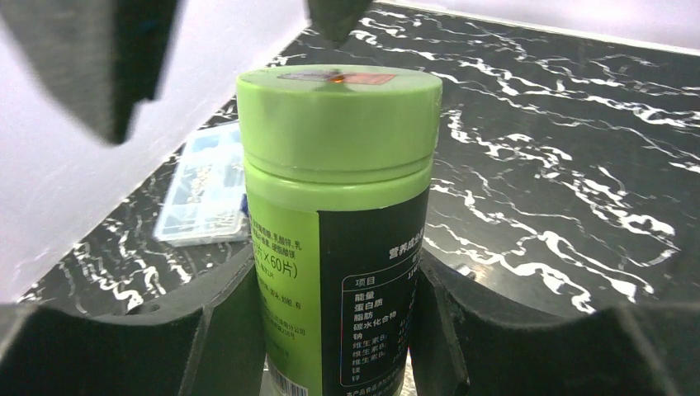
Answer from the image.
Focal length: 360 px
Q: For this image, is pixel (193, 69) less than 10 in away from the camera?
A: no
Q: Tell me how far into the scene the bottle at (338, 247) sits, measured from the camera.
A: About 3.1 in.
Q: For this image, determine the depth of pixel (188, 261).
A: About 20.3 in from the camera.
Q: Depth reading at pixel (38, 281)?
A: Estimated at 22.9 in.
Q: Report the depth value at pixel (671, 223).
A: That's 14.4 in.
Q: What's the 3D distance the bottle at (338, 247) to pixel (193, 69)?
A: I get 26.1 in.
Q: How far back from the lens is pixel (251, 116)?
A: It's 2.9 in away.
